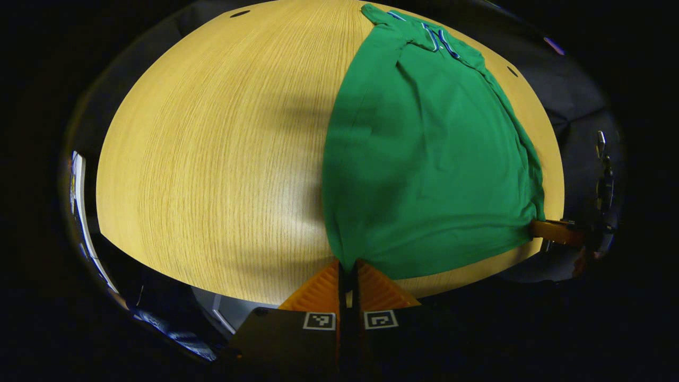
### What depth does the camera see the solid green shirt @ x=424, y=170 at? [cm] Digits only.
13.7

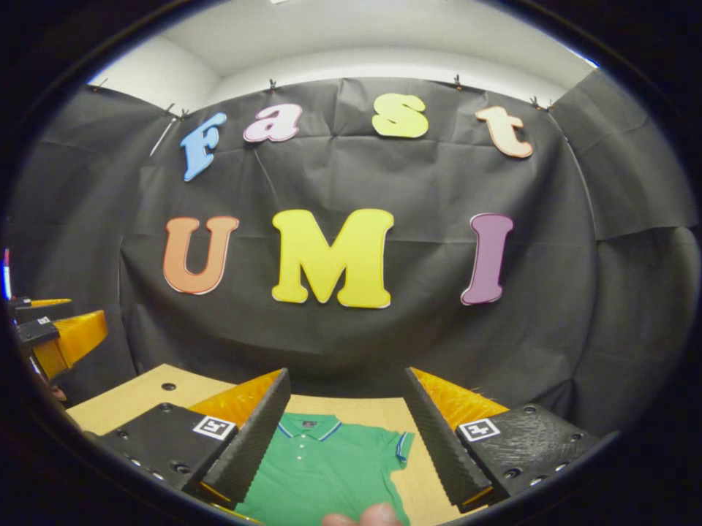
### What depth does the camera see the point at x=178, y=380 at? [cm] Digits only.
50.8

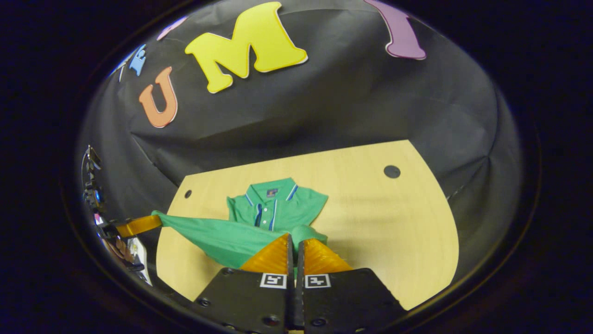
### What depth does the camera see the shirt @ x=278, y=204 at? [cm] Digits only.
41.1

